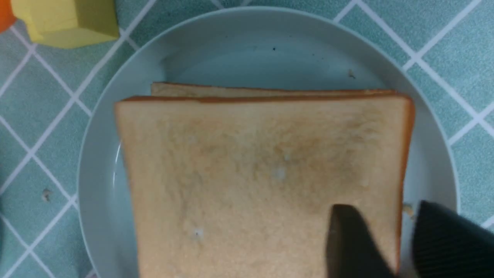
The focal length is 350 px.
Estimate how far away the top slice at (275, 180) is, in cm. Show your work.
Real size ≈ 11.2 cm
Opposite edges: (129, 180), (403, 180)
Size in the image = 403 - 129 = 274 px
Distance = focal length * real size / size in the image = 350 * 11.2 / 274 = 14.3 cm
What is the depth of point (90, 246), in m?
0.192
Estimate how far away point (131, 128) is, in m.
0.144
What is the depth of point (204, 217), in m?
0.146
